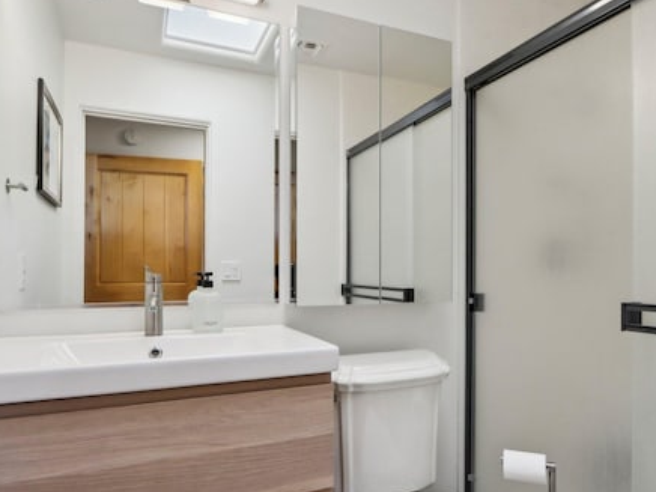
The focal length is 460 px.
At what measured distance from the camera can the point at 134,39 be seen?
56.2 inches

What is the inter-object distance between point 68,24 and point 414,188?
120cm

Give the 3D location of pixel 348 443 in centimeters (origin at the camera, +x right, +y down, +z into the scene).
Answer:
(6, 58, 132)

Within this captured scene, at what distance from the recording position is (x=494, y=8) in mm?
1877

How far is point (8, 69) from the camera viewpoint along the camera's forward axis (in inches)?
50.6

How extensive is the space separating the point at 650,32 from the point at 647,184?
0.38 meters

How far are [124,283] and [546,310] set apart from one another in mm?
1315

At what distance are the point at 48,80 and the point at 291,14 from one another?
768 mm

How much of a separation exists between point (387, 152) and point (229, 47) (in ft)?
2.08

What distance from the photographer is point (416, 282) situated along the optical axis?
1700 millimetres

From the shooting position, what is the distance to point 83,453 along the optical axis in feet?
2.76

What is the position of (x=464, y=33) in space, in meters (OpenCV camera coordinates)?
(0.55, -0.84, 1.82)

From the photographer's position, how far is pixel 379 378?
133 centimetres

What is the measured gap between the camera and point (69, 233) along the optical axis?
1.36 metres

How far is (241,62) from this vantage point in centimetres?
156

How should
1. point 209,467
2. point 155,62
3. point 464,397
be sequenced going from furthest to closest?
point 464,397
point 155,62
point 209,467

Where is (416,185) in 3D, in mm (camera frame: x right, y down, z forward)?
(337, -226, 1722)

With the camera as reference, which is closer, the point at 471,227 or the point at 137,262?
the point at 137,262

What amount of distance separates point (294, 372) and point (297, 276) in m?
0.57

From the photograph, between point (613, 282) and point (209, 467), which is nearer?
point (209, 467)

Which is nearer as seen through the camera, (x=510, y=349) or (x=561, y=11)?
(x=510, y=349)

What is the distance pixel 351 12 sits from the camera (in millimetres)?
1655

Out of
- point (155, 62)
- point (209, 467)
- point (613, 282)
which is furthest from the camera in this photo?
point (155, 62)
